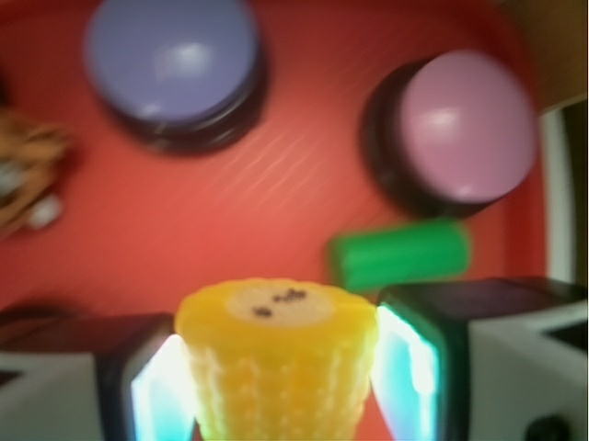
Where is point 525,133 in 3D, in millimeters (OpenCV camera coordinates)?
(120, -44, 138)

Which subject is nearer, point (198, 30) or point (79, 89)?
point (198, 30)

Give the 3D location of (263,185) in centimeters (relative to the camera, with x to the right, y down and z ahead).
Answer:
(-0.9, -2.1, 16.4)

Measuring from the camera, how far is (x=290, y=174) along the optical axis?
0.166 metres

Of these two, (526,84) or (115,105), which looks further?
(526,84)

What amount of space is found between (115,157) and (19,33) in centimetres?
9.6

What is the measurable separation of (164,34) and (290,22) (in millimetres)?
76

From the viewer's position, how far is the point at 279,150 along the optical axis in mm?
165

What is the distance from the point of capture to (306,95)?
0.546ft

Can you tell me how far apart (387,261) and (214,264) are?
88mm

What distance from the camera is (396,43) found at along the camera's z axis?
0.170m

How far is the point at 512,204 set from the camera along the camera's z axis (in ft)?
0.550

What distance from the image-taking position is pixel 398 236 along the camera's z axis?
14.7 centimetres

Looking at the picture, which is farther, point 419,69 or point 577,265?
point 577,265

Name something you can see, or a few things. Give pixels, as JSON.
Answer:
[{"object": "corn cob", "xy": [277, 354]}]

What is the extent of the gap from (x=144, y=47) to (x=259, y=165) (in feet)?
0.247

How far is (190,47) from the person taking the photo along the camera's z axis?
0.411 ft

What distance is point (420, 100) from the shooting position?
13.5cm
